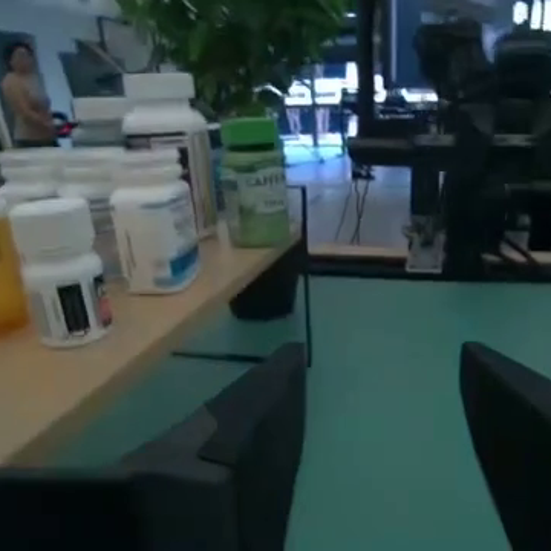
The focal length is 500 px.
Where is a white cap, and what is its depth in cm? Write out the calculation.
Pixel: (51, 222)
Edge pixels: (47, 199), (57, 258)
Span in the image = √((57 − 47)² + (258 − 199)²) = 60 px
Actual span ≈ 2.7 cm
Distance = focal length × actual span ÷ span in the image = 500 × 2.7 ÷ 60 = 22.5 cm
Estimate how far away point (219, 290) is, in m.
0.31
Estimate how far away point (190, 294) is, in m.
0.30
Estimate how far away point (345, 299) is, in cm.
64.8
